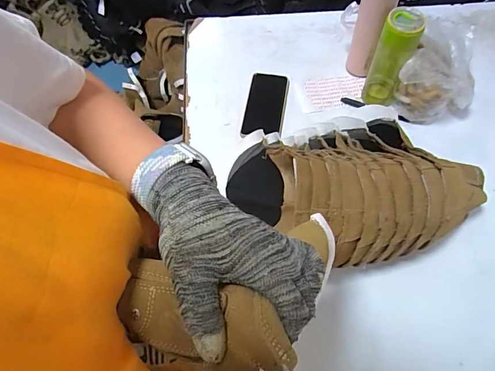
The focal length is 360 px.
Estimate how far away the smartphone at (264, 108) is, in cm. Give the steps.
Edges: (276, 74), (266, 135)
Actual span parallel to the image plane: about 12.6 cm
Apparent span = sqrt((276 - 266)^2 + (135 - 74)^2) = 62 px
Distance = focal length * actual span / apparent span = 360 * 12.6 / 62 = 73.2 cm
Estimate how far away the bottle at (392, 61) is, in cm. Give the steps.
Edges: (410, 8), (377, 105)
Actual span parallel to the image plane: about 19.0 cm
Apparent span = sqrt((410 - 377)^2 + (105 - 8)^2) = 102 px
Distance = focal length * actual span / apparent span = 360 * 19.0 / 102 = 67.1 cm
